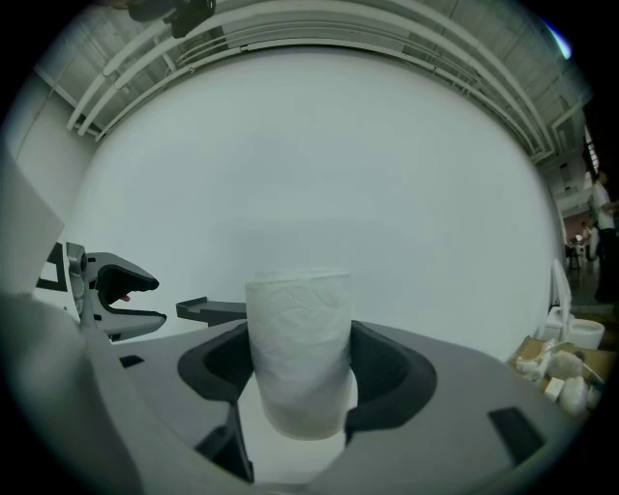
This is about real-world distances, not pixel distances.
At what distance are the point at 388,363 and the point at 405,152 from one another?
19.12 inches

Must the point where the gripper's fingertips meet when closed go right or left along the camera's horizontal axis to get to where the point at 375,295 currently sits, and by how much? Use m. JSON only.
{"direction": "right", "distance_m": 0.139}

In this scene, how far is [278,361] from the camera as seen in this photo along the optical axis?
8.0 cm

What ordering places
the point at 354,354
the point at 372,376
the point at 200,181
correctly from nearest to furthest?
the point at 372,376
the point at 354,354
the point at 200,181

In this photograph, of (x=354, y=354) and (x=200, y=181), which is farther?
(x=200, y=181)

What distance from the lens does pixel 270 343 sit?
8.2cm

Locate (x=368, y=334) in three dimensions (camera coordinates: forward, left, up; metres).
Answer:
(0.082, -0.037, -0.055)

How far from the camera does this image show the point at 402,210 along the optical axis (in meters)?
0.298

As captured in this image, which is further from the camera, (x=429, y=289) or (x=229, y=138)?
(x=229, y=138)

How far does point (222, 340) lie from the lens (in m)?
0.066

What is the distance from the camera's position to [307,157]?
12.38 inches

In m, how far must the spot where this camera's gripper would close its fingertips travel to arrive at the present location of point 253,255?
0.205

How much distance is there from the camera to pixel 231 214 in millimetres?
291

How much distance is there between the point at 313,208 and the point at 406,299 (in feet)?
0.911

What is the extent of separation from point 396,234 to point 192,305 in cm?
42.6

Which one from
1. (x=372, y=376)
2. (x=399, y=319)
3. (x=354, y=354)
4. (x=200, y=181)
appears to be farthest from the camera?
(x=200, y=181)

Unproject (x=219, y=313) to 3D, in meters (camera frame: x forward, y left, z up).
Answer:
(0.177, 0.128, -0.093)

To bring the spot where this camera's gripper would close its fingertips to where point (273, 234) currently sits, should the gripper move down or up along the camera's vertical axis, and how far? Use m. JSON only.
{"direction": "up", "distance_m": 0.080}

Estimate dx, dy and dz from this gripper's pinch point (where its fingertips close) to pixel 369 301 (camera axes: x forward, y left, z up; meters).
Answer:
(0.164, -0.126, -0.053)

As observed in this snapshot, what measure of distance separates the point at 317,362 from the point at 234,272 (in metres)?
0.249

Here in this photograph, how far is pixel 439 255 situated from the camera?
0.285m

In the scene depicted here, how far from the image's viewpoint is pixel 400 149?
32.9cm

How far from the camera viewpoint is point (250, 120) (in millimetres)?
340

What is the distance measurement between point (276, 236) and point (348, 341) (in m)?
0.231

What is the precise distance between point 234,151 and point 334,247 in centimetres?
35.4

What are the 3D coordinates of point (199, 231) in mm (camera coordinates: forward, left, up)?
(285, 250, 37)
